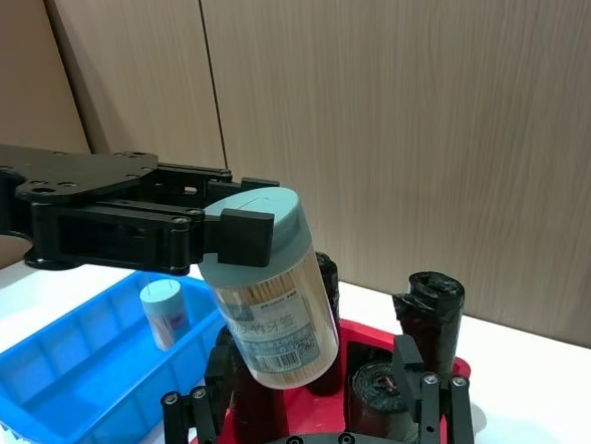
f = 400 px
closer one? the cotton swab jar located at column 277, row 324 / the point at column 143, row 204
The point at column 143, row 204.
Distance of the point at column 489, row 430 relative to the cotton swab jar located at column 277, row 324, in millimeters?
About 335mm.
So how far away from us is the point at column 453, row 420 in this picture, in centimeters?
About 12.0cm.
